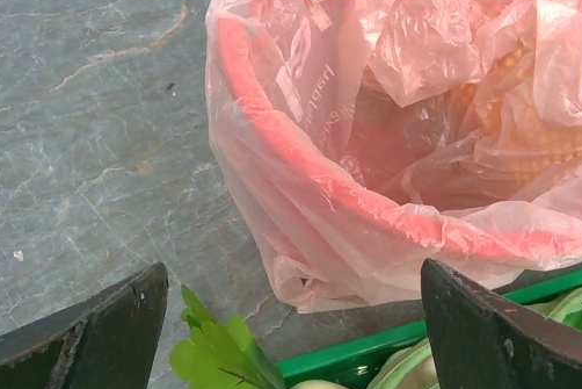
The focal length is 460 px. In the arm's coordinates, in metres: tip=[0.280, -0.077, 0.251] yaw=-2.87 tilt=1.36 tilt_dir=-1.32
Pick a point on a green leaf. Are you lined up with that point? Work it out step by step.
Green leaf: pixel (237, 386)
Where the gripper would land, going straight down: (270, 365)
Gap right in the picture ≈ -0.020 m
Gap up in the picture ≈ -0.016 m
Picture right, in the arm's axes = (cos(yaw), sin(yaw)) = (cos(-2.87), sin(-2.87)) = (-0.963, -0.268)
Picture up, in the arm's axes = (-sin(yaw), cos(yaw)) = (0.268, -0.963)
Move = gap right * picture right + gap up * picture up = -0.020 * (-0.963, -0.268) + (-0.016) * (0.268, -0.963) = (0.015, 0.021) m
Target = tip + move = (0.280, -0.077) + (0.015, 0.021) = (0.295, -0.056) m
Distance to move = sqrt(0.015^2 + 0.021^2) = 0.026 m
Lined up (within 0.02 m)? 0.026 >= 0.02, so no
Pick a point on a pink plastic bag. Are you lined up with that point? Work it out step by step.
Pink plastic bag: pixel (443, 98)
Where the gripper would land, going straight down: (270, 365)
Gap right in the picture ≈ 0.124 m
Gap up in the picture ≈ 0.185 m
Picture right, in the arm's axes = (cos(yaw), sin(yaw)) = (cos(-2.87), sin(-2.87)) = (-0.963, -0.268)
Picture up, in the arm's axes = (-sin(yaw), cos(yaw)) = (0.268, -0.963)
Move = gap right * picture right + gap up * picture up = 0.124 * (-0.963, -0.268) + 0.185 * (0.268, -0.963) = (-0.070, -0.211) m
Target = tip + move = (0.280, -0.077) + (-0.070, -0.211) = (0.210, -0.288) m
Distance to move = sqrt((-0.070)^2 + (-0.211)^2) = 0.222 m
Lined up (within 0.02 m)? 0.222 >= 0.02, so no
